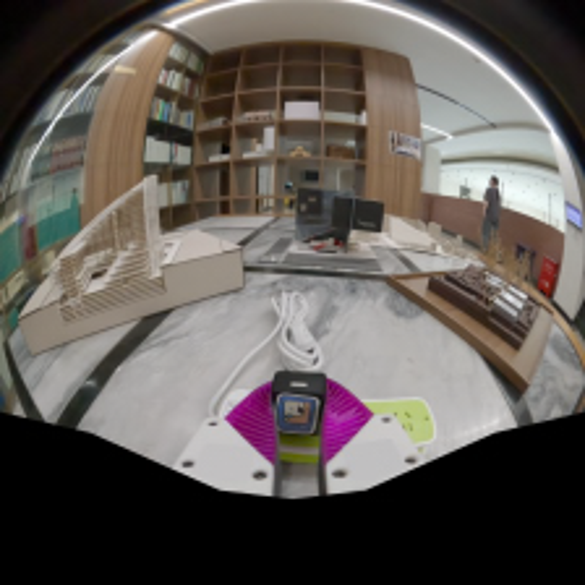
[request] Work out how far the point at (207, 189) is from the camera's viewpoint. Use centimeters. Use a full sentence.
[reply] Relative to the camera, the point at (207, 189) sits at a depth of 300.4 centimeters.
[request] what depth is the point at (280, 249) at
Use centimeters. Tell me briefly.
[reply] The depth of the point at (280, 249) is 76.9 centimeters.
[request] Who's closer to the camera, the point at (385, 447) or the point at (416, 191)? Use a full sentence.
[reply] Of the point at (385, 447) and the point at (416, 191), the shallower in depth is the point at (385, 447).
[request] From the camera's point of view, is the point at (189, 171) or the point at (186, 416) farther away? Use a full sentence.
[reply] Checking the point at (186, 416) against the point at (189, 171), the farther from the camera turns out to be the point at (189, 171).
